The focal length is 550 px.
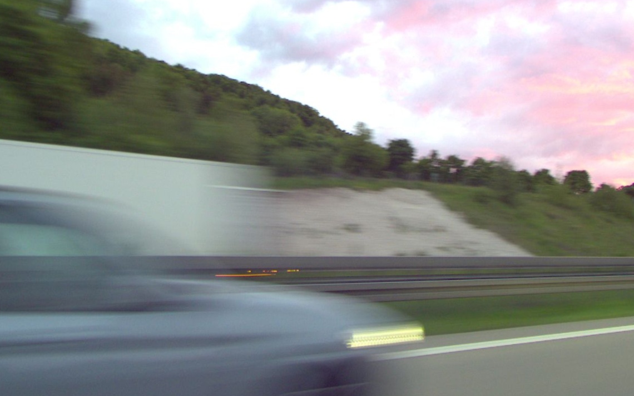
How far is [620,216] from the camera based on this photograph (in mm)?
82174

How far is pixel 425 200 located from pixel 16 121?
43.0 m

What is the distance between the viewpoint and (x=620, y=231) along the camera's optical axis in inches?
2935

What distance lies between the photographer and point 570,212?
75986mm

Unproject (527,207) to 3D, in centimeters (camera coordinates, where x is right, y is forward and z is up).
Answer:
(2598, 6988, -128)

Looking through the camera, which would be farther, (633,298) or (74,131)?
(74,131)

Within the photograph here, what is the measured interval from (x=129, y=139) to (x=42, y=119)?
25.6 ft

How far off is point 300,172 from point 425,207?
614 inches

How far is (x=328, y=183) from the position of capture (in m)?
60.1

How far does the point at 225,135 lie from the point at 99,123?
1106 cm

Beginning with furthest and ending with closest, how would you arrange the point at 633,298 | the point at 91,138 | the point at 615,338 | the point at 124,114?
the point at 124,114 > the point at 91,138 > the point at 633,298 > the point at 615,338

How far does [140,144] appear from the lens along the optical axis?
1653 inches

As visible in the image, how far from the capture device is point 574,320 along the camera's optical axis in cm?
1085

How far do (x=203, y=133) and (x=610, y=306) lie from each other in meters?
45.7

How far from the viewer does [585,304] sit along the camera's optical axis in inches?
495

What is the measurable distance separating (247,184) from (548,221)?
194 feet

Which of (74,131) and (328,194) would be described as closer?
(74,131)

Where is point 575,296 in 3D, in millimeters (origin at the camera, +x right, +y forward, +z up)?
(5779, 12540, -2151)

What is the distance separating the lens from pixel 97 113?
4999 centimetres

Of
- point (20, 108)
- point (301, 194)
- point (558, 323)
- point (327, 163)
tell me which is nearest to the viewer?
point (558, 323)

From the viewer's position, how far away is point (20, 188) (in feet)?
44.6

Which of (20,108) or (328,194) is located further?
(328,194)

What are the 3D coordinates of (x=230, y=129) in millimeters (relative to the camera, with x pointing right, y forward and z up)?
(-7916, 49621, 5847)
